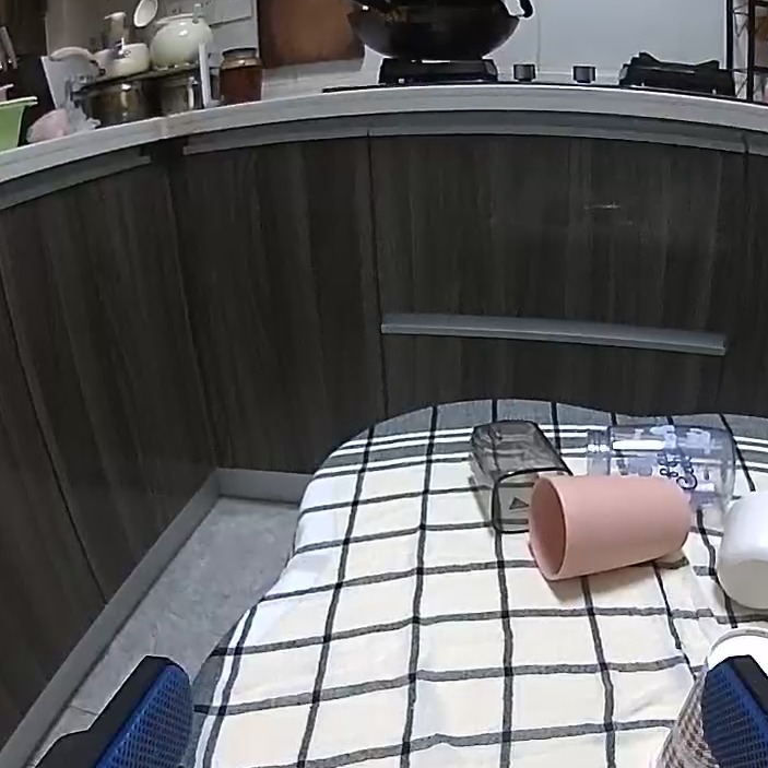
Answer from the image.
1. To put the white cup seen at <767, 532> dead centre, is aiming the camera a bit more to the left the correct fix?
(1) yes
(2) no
2
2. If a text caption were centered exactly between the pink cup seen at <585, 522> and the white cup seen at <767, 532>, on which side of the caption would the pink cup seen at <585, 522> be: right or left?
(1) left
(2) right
1
